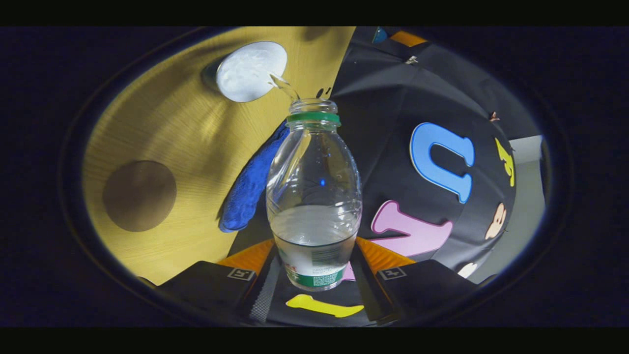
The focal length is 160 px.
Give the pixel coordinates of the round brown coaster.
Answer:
(139, 195)

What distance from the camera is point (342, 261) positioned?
102 mm

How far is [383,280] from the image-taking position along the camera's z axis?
0.063 m

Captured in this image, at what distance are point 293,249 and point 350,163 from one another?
70 millimetres

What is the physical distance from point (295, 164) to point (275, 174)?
0.014m

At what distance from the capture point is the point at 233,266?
0.080m

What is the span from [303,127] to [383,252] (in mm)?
112

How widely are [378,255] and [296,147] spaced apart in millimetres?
101

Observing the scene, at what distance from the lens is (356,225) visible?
0.095 meters

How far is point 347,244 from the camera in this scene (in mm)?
95

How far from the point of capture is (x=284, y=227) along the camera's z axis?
3.51 inches

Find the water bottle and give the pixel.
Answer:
[314,197]

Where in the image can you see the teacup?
(252, 71)

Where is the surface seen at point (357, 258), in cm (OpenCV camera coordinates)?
(3.1, 6.6, 10.3)

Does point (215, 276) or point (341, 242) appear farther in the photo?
point (341, 242)

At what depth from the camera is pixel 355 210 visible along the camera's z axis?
0.091m

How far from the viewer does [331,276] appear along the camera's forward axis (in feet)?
0.334

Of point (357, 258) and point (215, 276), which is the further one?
point (357, 258)

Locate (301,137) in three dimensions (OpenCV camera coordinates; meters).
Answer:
(-0.008, -0.029, 0.088)
